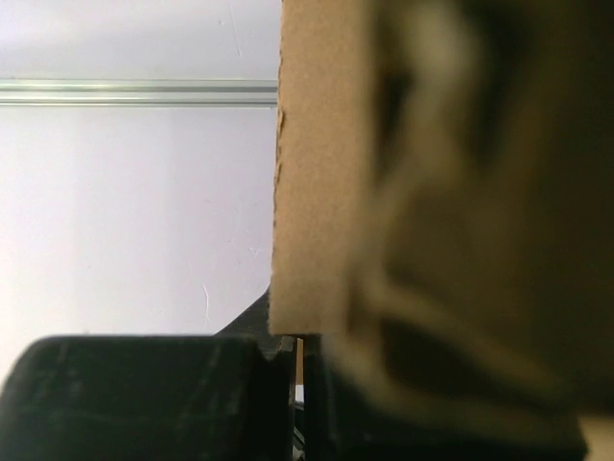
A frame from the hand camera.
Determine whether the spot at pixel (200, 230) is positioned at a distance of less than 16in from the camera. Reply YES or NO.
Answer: NO
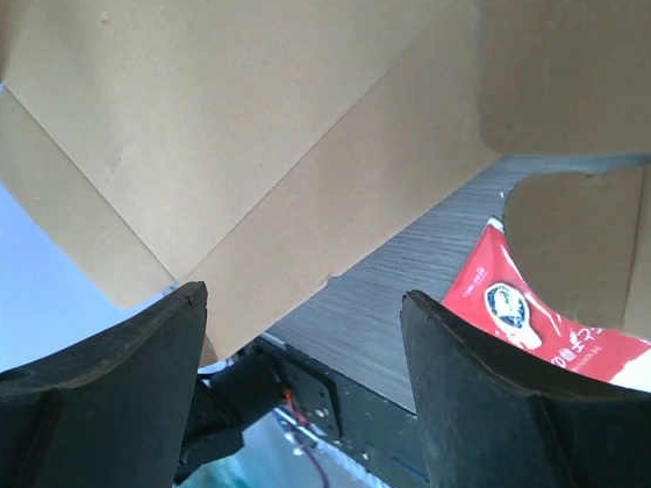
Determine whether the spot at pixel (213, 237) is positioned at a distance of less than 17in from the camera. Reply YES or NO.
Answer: YES
